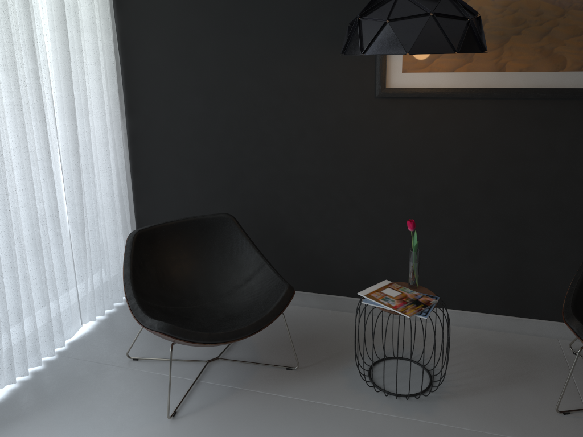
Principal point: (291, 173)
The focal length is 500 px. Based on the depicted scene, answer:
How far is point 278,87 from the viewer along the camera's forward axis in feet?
9.62

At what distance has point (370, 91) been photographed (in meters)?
2.78

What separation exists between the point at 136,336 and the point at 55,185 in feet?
3.00

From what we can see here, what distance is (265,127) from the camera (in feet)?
9.88

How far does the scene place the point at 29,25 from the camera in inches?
95.6

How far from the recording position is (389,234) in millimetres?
2946

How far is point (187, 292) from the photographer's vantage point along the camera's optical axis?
106 inches

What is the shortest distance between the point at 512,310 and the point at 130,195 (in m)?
2.47

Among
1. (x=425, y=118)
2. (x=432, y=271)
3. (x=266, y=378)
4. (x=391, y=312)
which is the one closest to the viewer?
(x=391, y=312)

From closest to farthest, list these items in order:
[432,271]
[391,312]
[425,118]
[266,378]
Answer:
[391,312] → [266,378] → [425,118] → [432,271]

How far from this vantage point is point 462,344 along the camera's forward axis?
9.08 feet

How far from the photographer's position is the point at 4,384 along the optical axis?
2.45 metres

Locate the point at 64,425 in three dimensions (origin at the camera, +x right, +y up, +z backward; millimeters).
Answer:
(-1006, -1113, -2223)

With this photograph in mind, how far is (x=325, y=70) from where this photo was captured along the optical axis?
2.83 m

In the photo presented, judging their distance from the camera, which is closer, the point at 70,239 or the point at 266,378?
the point at 266,378

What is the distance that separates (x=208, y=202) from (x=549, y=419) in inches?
84.9

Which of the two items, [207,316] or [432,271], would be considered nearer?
[207,316]

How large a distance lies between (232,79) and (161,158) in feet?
2.36

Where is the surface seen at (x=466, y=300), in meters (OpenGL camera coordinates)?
(1.01, -0.73, -2.91)

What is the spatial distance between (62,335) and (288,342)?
4.10ft

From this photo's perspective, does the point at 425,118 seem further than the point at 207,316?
Yes

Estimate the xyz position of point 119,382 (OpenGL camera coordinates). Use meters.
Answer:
(-0.86, -1.04, -2.51)

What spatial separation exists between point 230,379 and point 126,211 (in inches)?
53.1
